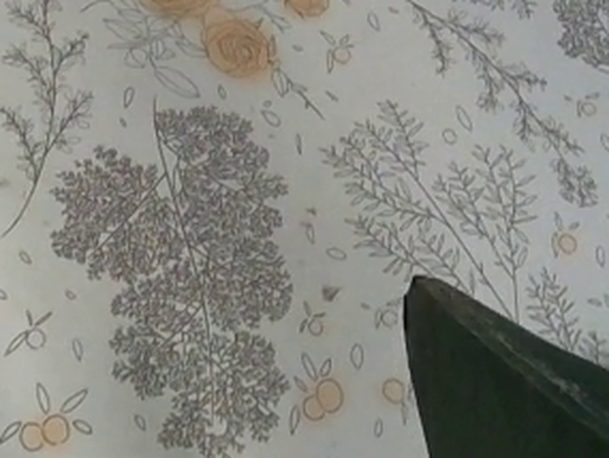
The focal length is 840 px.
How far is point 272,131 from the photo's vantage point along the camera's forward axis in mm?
333

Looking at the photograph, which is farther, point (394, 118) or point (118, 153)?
point (394, 118)

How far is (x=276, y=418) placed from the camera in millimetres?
297

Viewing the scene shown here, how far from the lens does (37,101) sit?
0.310 m

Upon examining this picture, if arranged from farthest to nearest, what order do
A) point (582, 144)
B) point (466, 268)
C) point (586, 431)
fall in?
point (582, 144) > point (466, 268) > point (586, 431)

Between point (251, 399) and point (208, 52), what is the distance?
0.138m

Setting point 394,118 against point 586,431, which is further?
point 394,118

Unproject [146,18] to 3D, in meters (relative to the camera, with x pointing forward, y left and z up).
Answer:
(0.334, 0.065, 0.086)

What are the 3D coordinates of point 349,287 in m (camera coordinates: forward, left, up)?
(0.320, -0.016, -0.022)

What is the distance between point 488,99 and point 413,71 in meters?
0.034

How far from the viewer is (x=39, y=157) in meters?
0.303

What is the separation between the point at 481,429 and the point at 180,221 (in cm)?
20.6

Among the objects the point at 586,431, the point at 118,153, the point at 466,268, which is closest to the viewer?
the point at 586,431

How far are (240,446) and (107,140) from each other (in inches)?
4.80

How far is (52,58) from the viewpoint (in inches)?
12.50

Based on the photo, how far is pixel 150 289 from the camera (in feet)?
0.982

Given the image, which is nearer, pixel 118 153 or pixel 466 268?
pixel 118 153

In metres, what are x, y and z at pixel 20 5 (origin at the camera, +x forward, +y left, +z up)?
(0.321, 0.114, 0.090)

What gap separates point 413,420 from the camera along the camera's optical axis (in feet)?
1.017

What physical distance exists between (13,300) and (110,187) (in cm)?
5.5

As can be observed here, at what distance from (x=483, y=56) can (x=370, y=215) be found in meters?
0.094

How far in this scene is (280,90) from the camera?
339 mm

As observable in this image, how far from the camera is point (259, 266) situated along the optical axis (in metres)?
0.313
